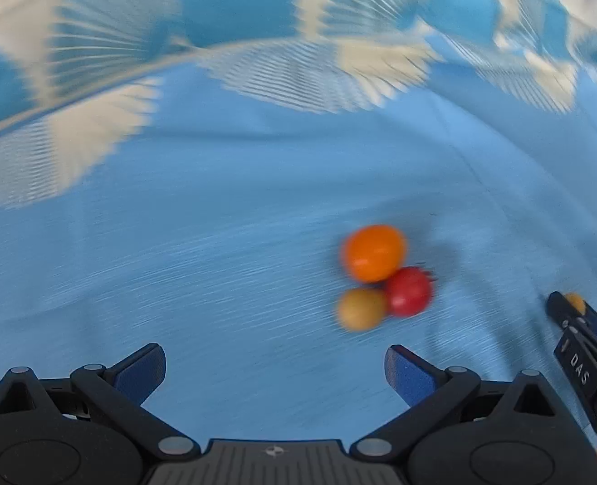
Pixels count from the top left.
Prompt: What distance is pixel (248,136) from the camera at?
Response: About 25.6 cm.

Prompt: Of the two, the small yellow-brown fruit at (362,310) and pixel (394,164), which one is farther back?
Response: It's pixel (394,164).

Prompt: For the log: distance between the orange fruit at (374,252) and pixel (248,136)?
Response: It comes to 13.9 cm.

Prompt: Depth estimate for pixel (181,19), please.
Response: About 26.6 cm from the camera.

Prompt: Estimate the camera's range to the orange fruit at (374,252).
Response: The camera is 18.8 cm from the orange fruit at (374,252).

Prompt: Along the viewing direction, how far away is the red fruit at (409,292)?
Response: Around 18.4 cm.

